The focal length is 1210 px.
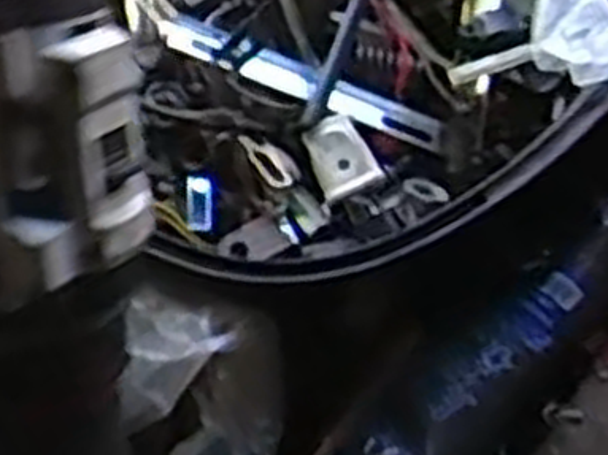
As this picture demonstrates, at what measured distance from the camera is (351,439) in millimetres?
579

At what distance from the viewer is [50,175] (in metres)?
0.26

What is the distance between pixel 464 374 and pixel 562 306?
54 millimetres

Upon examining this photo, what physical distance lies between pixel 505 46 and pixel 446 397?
0.18 m

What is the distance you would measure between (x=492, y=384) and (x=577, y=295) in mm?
57

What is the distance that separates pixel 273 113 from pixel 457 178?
0.329ft

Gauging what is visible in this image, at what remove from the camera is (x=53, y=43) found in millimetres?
250

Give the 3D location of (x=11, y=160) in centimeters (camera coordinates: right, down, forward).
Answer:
(-6.2, -1.4, 25.2)

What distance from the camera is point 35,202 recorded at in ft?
0.85

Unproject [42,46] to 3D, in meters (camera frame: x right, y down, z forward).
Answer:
(-0.054, -0.038, 0.249)

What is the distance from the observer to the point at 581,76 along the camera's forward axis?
56.5cm

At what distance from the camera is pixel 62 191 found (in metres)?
0.26

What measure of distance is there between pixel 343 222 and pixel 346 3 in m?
0.12

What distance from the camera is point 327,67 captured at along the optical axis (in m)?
0.62

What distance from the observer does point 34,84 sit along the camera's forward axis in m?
0.25

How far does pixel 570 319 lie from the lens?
0.58 meters

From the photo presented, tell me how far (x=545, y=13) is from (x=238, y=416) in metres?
0.24

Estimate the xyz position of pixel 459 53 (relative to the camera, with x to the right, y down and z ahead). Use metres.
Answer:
(0.080, -0.090, 0.646)
